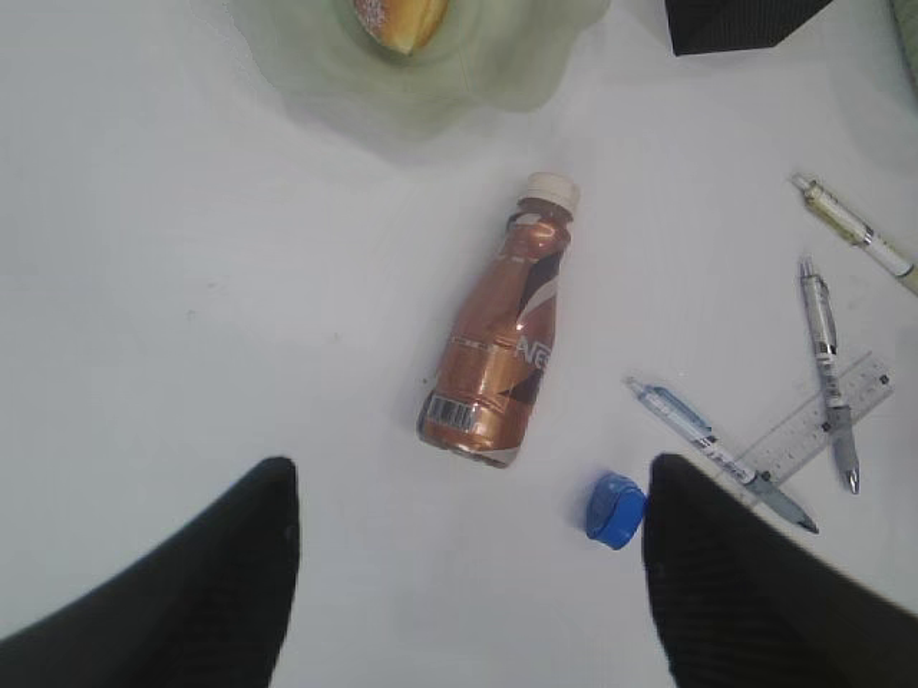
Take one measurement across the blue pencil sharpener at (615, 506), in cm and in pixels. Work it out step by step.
Actual size ~ 4.0 cm
Endpoints: (600, 542), (628, 478)
Size in pixels = sqrt((628 - 600)**2 + (542 - 478)**2) = 70 px
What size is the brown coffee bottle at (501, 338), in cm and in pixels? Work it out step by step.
Actual size ~ 16.2 cm
Endpoints: (461, 455), (557, 175)
Size in pixels = sqrt((557 - 461)**2 + (455 - 175)**2) = 296 px
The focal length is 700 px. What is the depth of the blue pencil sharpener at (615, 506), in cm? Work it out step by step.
Depth = focal length * actual size / size in pixels = 700 * 4.0 / 70 = 40.0 cm
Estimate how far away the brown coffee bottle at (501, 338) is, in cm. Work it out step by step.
Depth = focal length * actual size / size in pixels = 700 * 16.2 / 296 = 38.3 cm
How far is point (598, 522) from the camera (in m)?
0.40
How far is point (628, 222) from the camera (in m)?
0.44
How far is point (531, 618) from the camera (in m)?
0.41
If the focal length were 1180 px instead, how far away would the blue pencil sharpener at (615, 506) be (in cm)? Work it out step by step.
Depth = focal length * actual size / size in pixels = 1180 * 4.0 / 70 = 67.4 cm
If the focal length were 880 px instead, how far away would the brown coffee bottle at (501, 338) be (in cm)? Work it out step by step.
Depth = focal length * actual size / size in pixels = 880 * 16.2 / 296 = 48.2 cm
